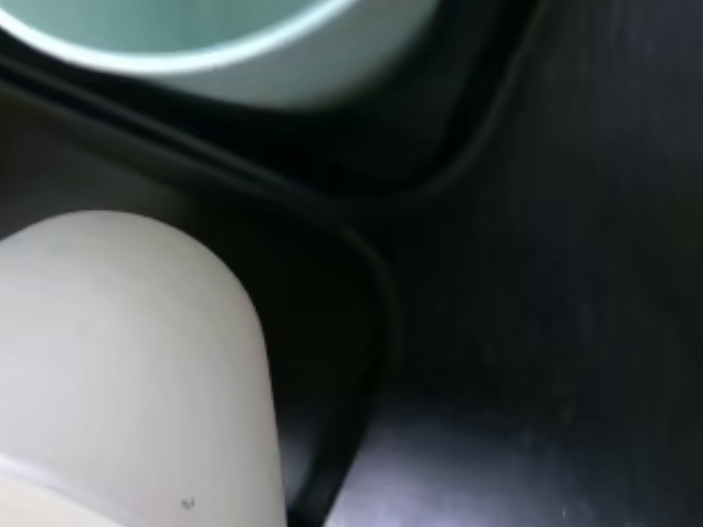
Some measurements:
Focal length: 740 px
So how much further back is the spot at x=301, y=308 than the spot at x=57, y=482, then?
A: 53.4 cm B: 10.3 cm C: 30.8 cm D: 17.8 cm
B
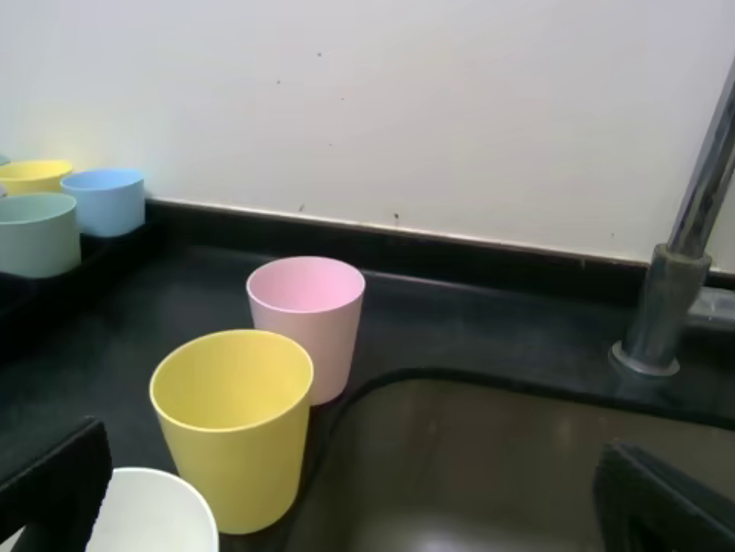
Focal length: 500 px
So how much further back is the spot at x=195, y=272 than the spot at x=86, y=525, then?
A: 86.6 cm B: 41.9 cm
B
